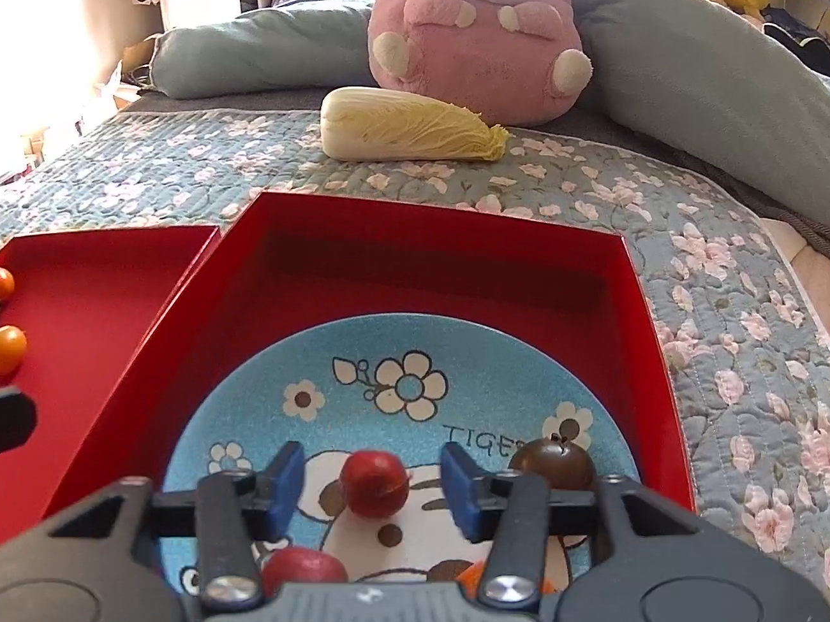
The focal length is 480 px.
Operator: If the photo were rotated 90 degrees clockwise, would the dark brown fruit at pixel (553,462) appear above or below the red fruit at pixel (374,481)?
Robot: Below.
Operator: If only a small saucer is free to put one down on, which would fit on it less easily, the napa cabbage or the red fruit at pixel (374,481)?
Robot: The napa cabbage.
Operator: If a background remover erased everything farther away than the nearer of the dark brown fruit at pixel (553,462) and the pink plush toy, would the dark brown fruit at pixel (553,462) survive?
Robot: Yes.
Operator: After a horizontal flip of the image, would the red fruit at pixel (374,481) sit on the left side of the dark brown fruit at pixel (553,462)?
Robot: No.
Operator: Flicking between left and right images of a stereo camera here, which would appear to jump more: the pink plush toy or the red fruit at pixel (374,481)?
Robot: The red fruit.
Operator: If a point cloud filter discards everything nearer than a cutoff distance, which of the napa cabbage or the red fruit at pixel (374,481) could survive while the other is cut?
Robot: The napa cabbage.
